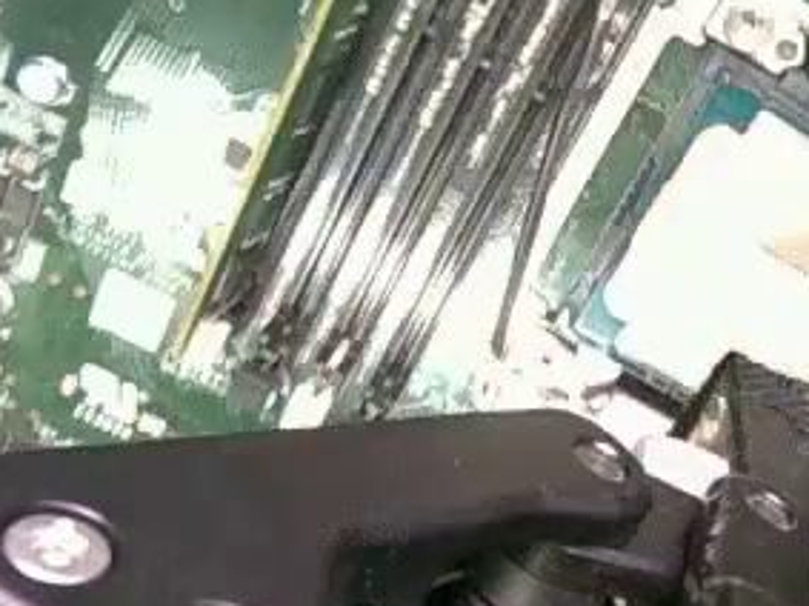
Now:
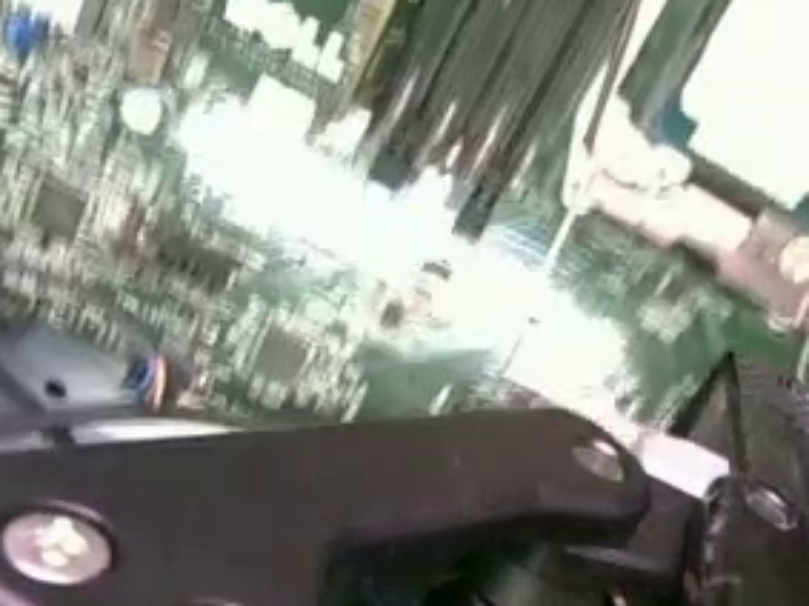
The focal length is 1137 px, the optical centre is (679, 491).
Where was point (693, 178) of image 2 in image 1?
[622, 383]
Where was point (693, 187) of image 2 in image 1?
[621, 394]
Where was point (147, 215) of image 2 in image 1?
out of view
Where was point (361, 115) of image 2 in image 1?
[220, 328]
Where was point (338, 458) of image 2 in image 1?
on the gripper
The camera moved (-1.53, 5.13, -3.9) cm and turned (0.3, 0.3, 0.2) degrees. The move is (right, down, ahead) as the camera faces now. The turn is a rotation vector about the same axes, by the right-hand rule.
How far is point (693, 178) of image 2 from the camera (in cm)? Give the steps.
In image 1: (622, 383)
Lens distortion: small
With the camera's turn undone = (622, 383) rotated by (-0.3, -0.3, -0.2) degrees = (616, 389)
Parallax in y = 389 − 178 = 211 px
Pixels from centre = 389 − 491 = -102 px
Depth = (focal length × move down − pixels from centre × move ahead) / parallax = (1137 × 5.13 − (-102) × (-3.9)) / 211 = (5832.81 − 397.8) / 211 = 5435.01 / 211 = 25.8 cm
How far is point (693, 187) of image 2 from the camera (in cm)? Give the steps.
In image 1: (621, 394)
Lens distortion: small
With the camera's turn undone = (621, 394) rotated by (-0.3, -0.3, -0.2) degrees = (615, 400)
Parallax in y = 400 − 187 = 213 px
Pixels from centre = 400 − 491 = -91 px
Depth = (focal length × move down − pixels from centre × move ahead) / parallax = (1137 × 5.13 − (-91) × (-3.9)) / 213 = (5832.81 − 354.9) / 213 = 5477.91 / 213 = 25.7 cm
